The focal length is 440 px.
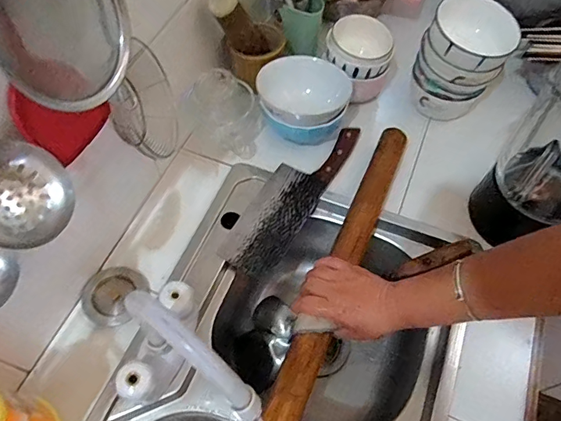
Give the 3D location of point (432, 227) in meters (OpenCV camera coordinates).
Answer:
(0.222, 0.026, 0.639)

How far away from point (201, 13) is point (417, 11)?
0.429 metres

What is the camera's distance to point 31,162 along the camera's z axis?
40.3 cm

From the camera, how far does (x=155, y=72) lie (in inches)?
21.86

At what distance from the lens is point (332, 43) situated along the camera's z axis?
27.79 inches

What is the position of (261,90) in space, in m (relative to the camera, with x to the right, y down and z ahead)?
(-0.032, -0.196, 0.728)

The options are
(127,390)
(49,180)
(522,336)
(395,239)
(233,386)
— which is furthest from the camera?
(395,239)

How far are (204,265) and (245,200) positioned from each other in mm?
119

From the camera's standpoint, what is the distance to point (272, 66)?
0.708 meters

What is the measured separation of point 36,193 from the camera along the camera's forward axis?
0.415 metres

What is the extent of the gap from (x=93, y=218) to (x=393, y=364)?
20.30 inches

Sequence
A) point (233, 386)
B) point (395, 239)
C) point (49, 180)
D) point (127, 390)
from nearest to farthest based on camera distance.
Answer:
point (233, 386), point (49, 180), point (127, 390), point (395, 239)

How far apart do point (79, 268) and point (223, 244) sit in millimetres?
203

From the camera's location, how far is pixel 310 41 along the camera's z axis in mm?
839

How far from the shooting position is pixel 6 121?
15.23 inches

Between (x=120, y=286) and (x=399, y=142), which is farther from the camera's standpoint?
(x=399, y=142)

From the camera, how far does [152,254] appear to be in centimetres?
63.6

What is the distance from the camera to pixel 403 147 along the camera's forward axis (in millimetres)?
677

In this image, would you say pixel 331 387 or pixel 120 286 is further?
pixel 331 387

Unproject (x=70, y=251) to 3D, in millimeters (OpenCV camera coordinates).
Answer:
(-294, 58, 610)

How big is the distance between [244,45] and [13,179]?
1.385 feet

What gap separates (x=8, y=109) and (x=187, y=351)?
26.4 cm
